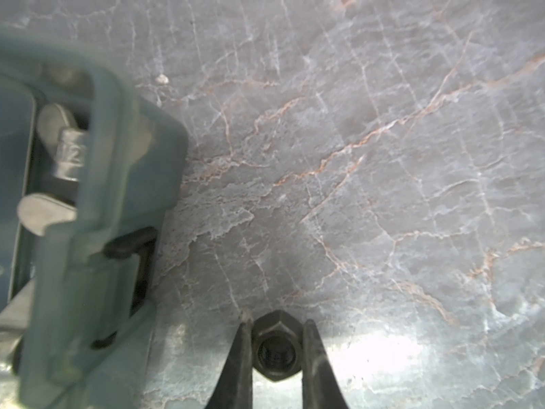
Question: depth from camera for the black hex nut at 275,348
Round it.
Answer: about 4 inches

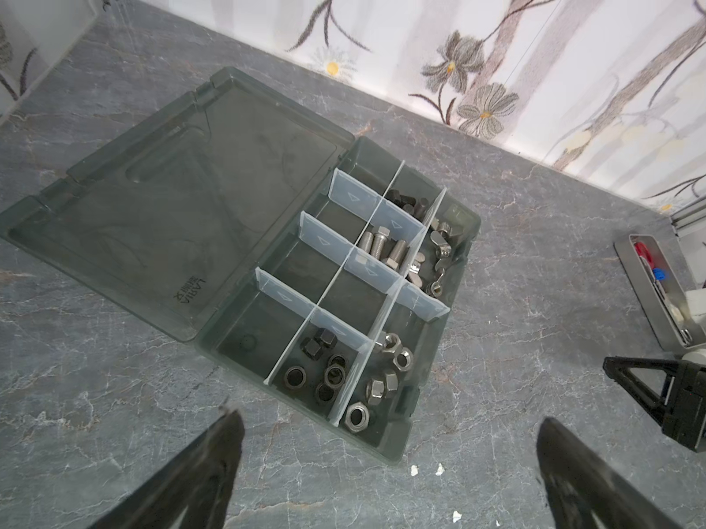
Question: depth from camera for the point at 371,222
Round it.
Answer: about 15 inches

